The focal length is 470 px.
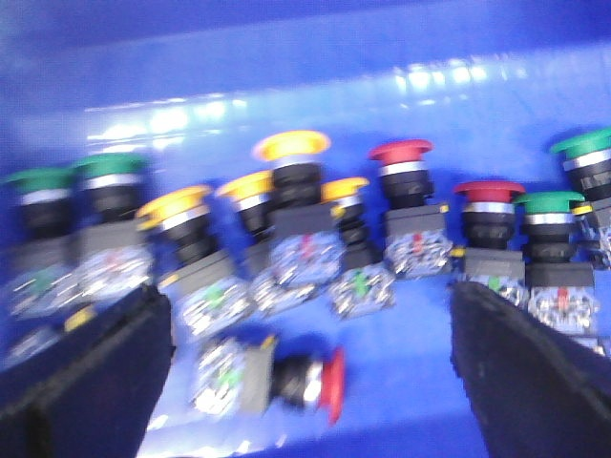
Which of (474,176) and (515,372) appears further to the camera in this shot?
(474,176)

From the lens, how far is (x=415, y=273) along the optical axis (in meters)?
0.258

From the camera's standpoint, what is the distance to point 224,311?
24.9 centimetres

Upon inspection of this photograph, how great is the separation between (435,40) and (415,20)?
0.019m

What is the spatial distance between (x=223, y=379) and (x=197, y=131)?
0.483 ft

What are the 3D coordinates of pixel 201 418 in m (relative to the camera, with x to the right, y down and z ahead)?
(-0.058, 0.118, 0.264)

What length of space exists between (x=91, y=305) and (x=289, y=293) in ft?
0.346

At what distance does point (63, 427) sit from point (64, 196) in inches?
8.57

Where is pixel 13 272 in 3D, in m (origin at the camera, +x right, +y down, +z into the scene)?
(-0.154, 0.034, 0.248)

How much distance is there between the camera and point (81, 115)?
0.291 m

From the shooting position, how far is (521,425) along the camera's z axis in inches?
3.23

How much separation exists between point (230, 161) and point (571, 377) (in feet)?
0.793

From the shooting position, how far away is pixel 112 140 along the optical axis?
28.9 centimetres

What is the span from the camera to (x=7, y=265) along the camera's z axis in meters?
0.251

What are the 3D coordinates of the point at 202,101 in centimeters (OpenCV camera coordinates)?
(-6.5, -6.7, 29.6)

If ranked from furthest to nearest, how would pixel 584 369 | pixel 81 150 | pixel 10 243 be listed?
1. pixel 81 150
2. pixel 10 243
3. pixel 584 369

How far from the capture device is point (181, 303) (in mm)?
250

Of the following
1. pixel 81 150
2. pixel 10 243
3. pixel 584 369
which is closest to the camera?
pixel 584 369

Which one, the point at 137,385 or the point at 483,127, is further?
the point at 483,127

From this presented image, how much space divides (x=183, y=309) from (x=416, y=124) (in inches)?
7.02

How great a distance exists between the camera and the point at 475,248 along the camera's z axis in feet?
0.849

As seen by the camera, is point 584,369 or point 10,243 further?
point 10,243

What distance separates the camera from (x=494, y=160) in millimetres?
292
